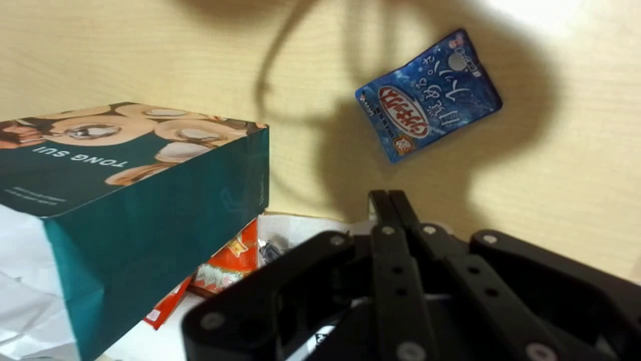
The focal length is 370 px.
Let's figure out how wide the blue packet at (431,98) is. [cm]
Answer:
8.3
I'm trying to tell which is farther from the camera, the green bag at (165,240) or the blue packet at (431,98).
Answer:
blue packet
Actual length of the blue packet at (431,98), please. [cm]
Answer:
11.9
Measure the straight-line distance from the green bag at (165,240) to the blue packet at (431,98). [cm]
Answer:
27.3
